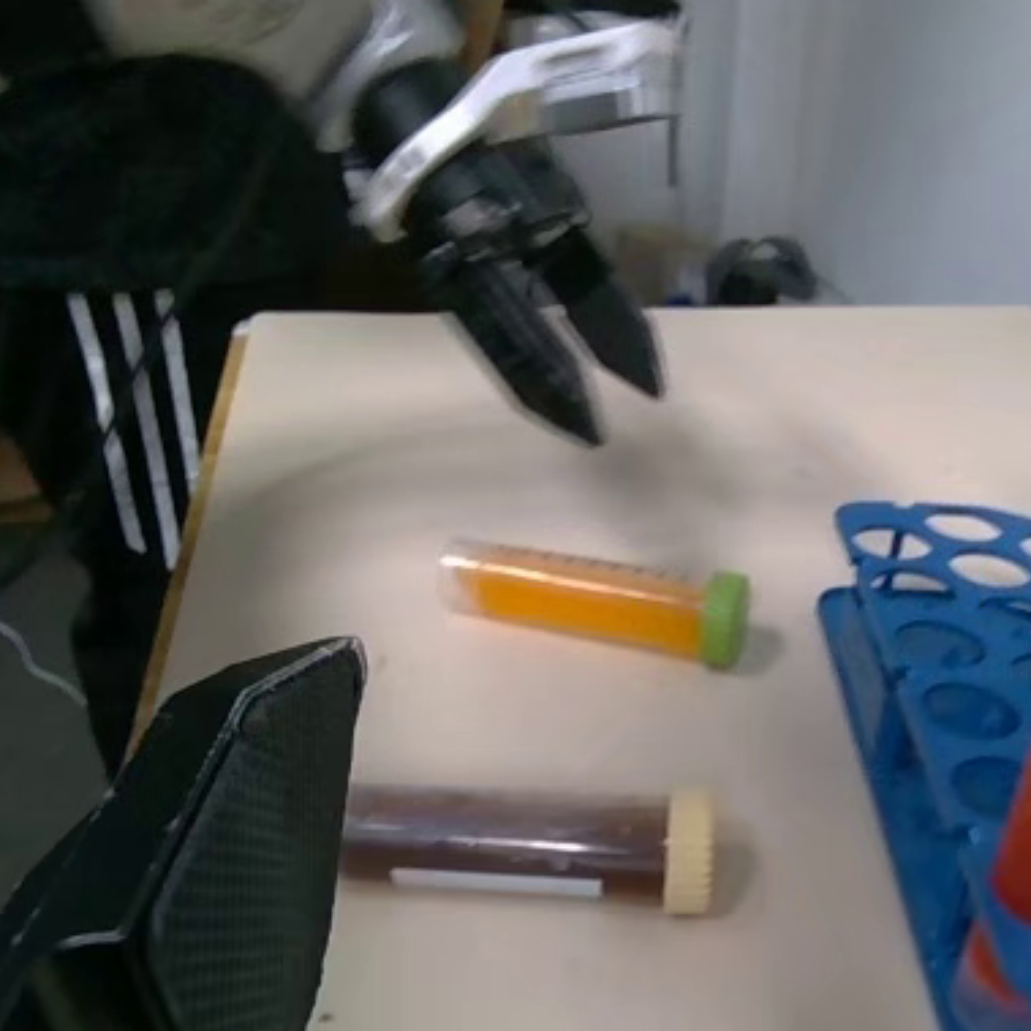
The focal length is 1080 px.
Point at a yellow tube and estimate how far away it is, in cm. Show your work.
Position in the image: (670, 613)
Edge pixels: (444, 586), (744, 622)
Size in pixels = sqrt((744 - 444)^2 + (622 - 586)^2) = 302 px
Actual size: about 11.4 cm
Depth = focal length * actual size / size in pixels = 1080 * 11.4 / 302 = 40.8 cm
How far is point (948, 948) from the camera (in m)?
0.27
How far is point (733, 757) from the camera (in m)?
0.35
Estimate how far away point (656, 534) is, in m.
0.47
